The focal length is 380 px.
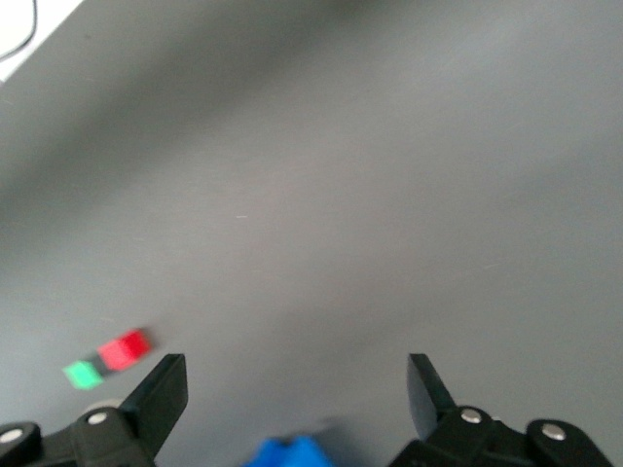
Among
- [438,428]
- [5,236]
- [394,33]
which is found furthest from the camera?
[5,236]

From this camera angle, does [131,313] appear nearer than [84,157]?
No

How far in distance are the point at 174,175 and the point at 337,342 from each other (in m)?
0.285

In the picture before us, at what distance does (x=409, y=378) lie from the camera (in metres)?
0.146

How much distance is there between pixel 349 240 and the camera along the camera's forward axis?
436 mm

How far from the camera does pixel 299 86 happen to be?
1.332 ft

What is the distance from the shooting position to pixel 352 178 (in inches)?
16.50

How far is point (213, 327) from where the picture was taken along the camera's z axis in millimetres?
495

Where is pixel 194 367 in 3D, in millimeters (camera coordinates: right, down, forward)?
(-165, 182, 516)

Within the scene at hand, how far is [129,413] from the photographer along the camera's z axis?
0.373 feet

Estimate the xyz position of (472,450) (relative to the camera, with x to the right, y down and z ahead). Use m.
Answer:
(0.038, 0.052, 0.090)

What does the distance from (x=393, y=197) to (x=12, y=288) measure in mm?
546

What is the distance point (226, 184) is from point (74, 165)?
0.204 m

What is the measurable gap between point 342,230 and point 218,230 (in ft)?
0.495

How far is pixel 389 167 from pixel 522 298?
0.209 meters

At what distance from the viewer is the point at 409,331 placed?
44.9cm

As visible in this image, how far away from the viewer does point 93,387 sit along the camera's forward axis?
551mm

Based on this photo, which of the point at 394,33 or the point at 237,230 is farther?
the point at 237,230

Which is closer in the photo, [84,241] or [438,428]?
[438,428]

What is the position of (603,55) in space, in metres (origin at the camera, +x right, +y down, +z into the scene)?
(0.275, -0.170, 0.355)

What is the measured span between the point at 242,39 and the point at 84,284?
0.385 meters

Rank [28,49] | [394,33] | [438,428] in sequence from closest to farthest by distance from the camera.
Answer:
[438,428]
[394,33]
[28,49]

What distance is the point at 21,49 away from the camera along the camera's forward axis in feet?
1.460
